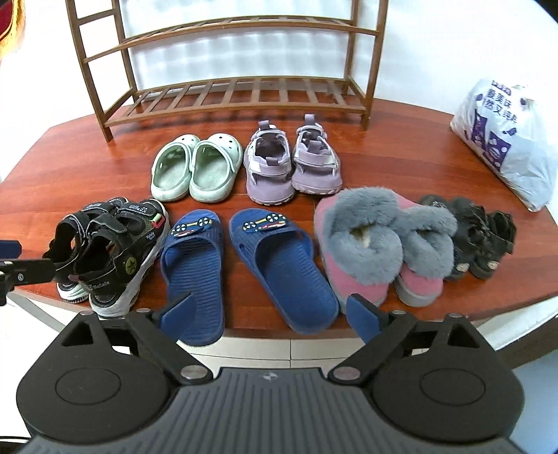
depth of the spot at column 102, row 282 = 24.9 cm.
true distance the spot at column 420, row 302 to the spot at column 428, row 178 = 30.4 cm.
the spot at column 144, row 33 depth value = 53.3 cm.
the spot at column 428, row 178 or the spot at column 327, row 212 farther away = The spot at column 428, row 178.
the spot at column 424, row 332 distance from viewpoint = 7.3 cm.
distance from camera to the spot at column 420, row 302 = 28.2 cm.
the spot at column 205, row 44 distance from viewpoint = 59.3 cm.
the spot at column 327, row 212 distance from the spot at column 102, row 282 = 27.0 cm.
